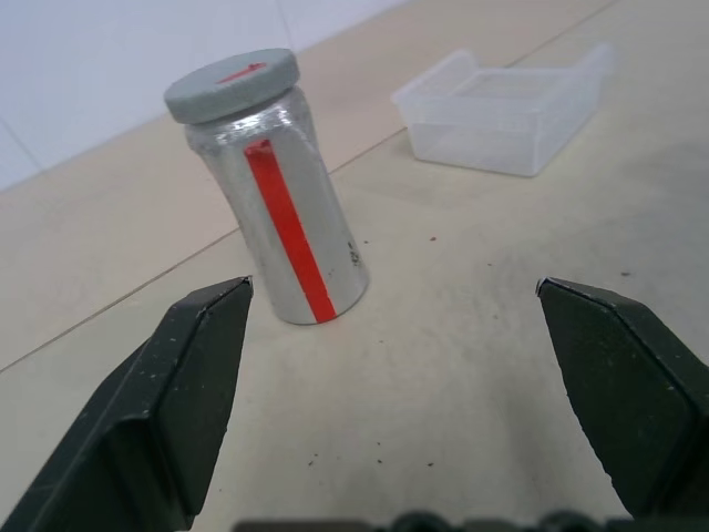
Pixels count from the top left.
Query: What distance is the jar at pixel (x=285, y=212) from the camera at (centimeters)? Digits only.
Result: 17
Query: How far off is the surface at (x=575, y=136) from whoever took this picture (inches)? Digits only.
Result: 11
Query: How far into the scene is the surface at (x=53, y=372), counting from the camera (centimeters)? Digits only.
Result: 22
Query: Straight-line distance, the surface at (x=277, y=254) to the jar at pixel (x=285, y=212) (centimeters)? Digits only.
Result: 2
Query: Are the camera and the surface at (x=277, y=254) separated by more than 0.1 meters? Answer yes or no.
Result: yes
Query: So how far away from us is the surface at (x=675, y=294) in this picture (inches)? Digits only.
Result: 6
